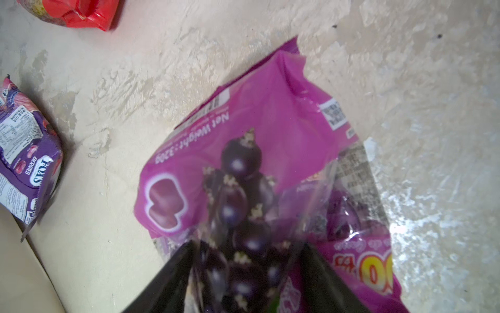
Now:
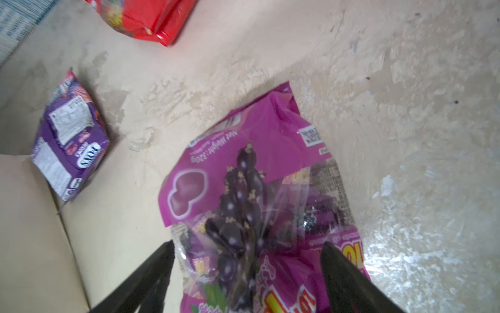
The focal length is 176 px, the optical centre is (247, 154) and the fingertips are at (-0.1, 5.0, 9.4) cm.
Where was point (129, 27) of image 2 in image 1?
[54, 12]
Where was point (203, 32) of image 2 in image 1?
[145, 7]
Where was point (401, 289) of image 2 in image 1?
[396, 264]
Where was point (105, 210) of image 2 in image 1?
[73, 227]
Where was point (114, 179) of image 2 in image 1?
[78, 192]
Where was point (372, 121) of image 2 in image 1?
[345, 77]
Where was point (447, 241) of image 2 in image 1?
[443, 202]
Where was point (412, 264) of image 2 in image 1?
[405, 234]
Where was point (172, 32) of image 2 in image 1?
[108, 12]
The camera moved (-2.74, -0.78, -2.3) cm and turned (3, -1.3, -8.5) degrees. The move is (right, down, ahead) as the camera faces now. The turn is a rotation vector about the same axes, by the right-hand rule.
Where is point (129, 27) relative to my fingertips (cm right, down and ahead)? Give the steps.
Match in image 1: (54, 12)
Lens distortion: small
With the camera's turn undone = (54, 12) rotated by (-3, 1.3, 8.5) degrees = (91, 5)
Disparity in x = 91 − 129 = -38 px
Pixels from centre = 91 − 247 = -156 px
Depth = (focal length × move right − pixels from centre × move ahead) / disparity = (176 × (-2.74) − (-156) × (-2.3)) / (-38) = (-482.24 − 358.8) / (-38) = -841.04 / (-38) = 22.1 cm
Right of the camera ≈ -14.8 cm
Down from the camera ≈ -15.0 cm
Offset = (right, down, depth) − fingertips = (-14.8, -15.0, 22.1) − (-0.1, 5.0, 9.4) = (-14.7, -20.0, 12.7) cm
Would the fingertips close on that exact spot? no
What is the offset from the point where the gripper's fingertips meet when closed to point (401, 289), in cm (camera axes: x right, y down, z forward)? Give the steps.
Match in image 1: (396, 264)
Lens distortion: small, but non-square pixels can throw off triangulation
Depth ≈ 13.5 cm
Right of the camera ≈ 11.9 cm
Down from the camera ≈ 9.7 cm
Offset = (right, down, depth) − fingertips = (11.9, 9.7, 13.5) − (-0.1, 5.0, 9.4) = (12.0, 4.7, 4.1) cm
Would the fingertips close on that exact spot? no
